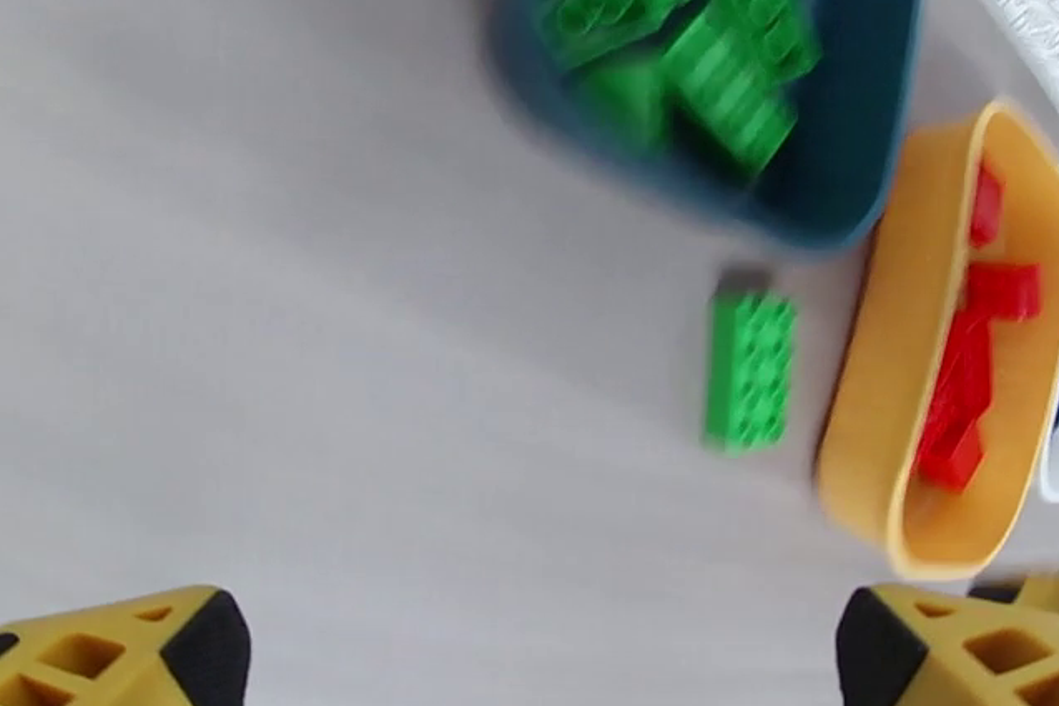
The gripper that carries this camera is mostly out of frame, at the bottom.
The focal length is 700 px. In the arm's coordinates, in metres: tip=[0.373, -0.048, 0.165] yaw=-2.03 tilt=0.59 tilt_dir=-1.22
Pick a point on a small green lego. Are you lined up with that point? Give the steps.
Small green lego: at (750, 323)
Going straight down, the gripper lands at: (334, 426)
Error right in the picture ~ 0.162 m
Error up in the picture ~ 0.032 m
Picture right, in the arm's axes = (cos(yaw), sin(yaw)) = (cos(-2.03), sin(-2.03)) = (-0.443, -0.896)
Picture up, in the arm's axes = (-sin(yaw), cos(yaw)) = (0.896, -0.443)
Move = error right * picture right + error up * picture up = 0.162 * (-0.443, -0.896) + 0.032 * (0.896, -0.443) = (-0.043, -0.159) m
Target = tip + move = (0.373, -0.048) + (-0.043, -0.159) = (0.330, -0.207) m
Length of the move = sqrt((-0.043)**2 + (-0.159)**2) = 0.165 m
Lined up (within 0.02 m)? 0.165 >= 0.02, so no
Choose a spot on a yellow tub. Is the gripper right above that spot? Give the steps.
Yellow tub: at (935, 534)
Going straight down, the gripper lands at: (334, 426)
Error right in the picture ~ 0.335 m
Error up in the picture ~ -0.102 m
Picture right, in the arm's axes = (cos(yaw), sin(yaw)) = (cos(-2.03), sin(-2.03)) = (-0.443, -0.896)
Picture up, in the arm's axes = (-sin(yaw), cos(yaw)) = (0.896, -0.443)
Move = error right * picture right + error up * picture up = 0.335 * (-0.443, -0.896) + (-0.102) * (0.896, -0.443) = (-0.240, -0.255) m
Target = tip + move = (0.373, -0.048) + (-0.240, -0.255) = (0.133, -0.303) m
Length of the move = sqrt((-0.240)**2 + (-0.255)**2) = 0.350 m
Lined up (within 0.02 m)? 0.350 >= 0.02, so no
